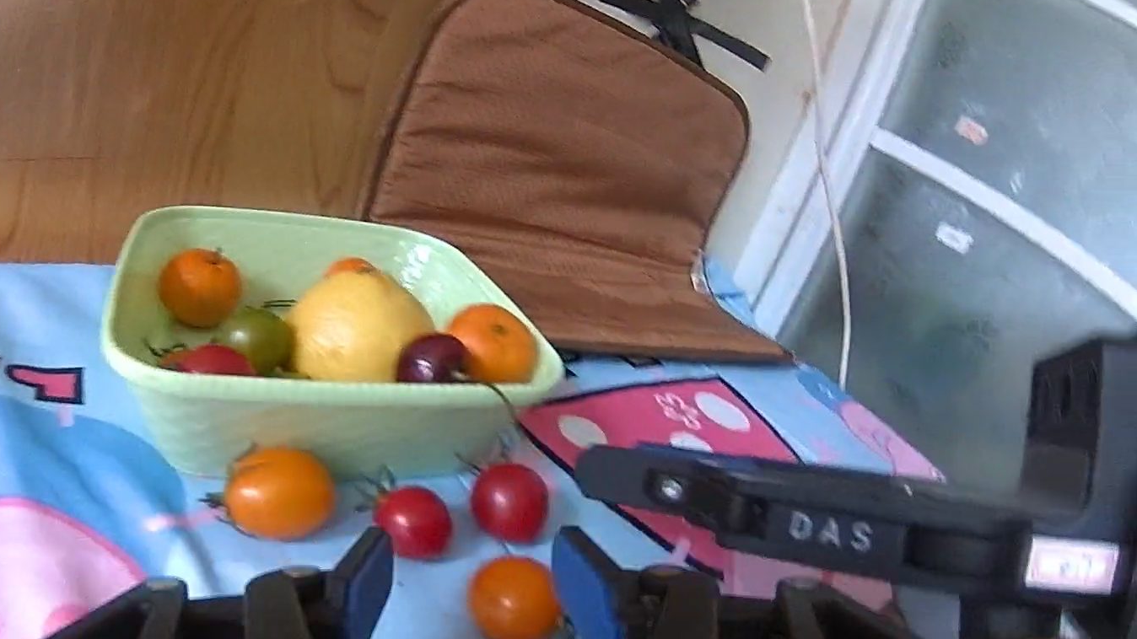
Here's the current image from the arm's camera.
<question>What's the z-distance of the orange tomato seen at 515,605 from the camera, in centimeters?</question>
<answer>18.0 cm, roughly.</answer>
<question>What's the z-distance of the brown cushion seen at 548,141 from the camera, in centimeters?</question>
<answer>45.6 cm, roughly.</answer>
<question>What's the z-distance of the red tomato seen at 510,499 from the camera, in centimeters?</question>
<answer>22.0 cm, roughly.</answer>
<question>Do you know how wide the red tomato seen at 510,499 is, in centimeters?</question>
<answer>About 2.9 cm across.</answer>
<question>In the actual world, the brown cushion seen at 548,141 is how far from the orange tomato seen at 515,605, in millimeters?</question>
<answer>Roughly 380 mm.</answer>
